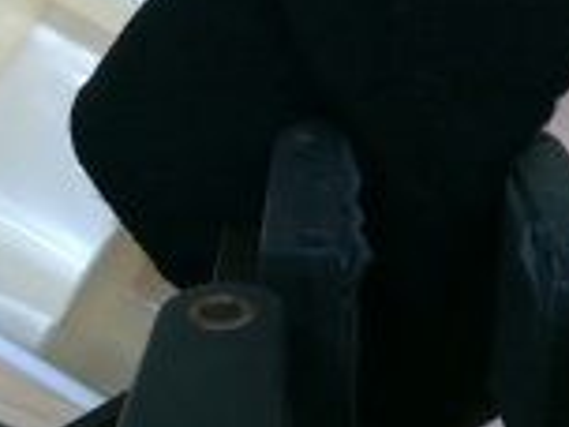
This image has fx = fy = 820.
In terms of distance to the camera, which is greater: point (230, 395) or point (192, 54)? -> point (192, 54)
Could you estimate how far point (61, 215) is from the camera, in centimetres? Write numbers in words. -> twenty-one centimetres
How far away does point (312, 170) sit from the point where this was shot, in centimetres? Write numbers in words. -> nine centimetres
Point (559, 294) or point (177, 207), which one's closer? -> point (559, 294)
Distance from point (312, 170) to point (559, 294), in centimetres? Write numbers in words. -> three centimetres
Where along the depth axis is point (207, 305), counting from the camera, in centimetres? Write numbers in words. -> seven centimetres
